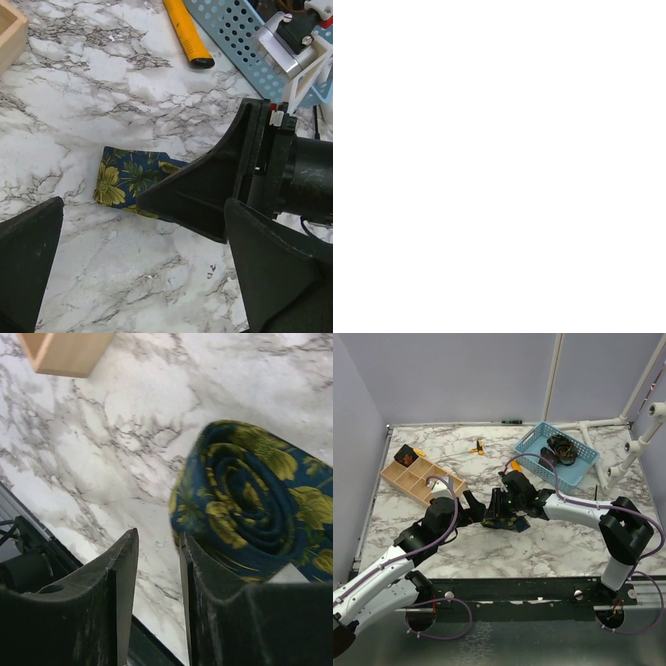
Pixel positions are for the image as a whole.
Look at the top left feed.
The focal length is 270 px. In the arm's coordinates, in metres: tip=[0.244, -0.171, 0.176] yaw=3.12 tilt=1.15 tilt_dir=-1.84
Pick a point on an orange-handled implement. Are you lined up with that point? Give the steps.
Orange-handled implement: at (186, 31)
Where the gripper would land, going straight down: (74, 216)
Error right in the image ~ 0.133 m
Error up in the image ~ 0.261 m
Image right, in the arm's axes = (cos(yaw), sin(yaw)) = (cos(3.12), sin(3.12)) = (-1.000, 0.022)
Image up, in the arm's axes = (-sin(yaw), cos(yaw)) = (-0.022, -1.000)
Move = error right * image right + error up * image up = 0.133 * (-1.000, 0.022) + 0.261 * (-0.022, -1.000) = (-0.139, -0.258) m
New position = tip + move = (0.244, -0.171) + (-0.139, -0.258) = (0.105, -0.429) m
Distance to move = sqrt((-0.139)**2 + (-0.258)**2) = 0.293 m
Lined up (within 0.02 m)? 0.293 >= 0.02, so no
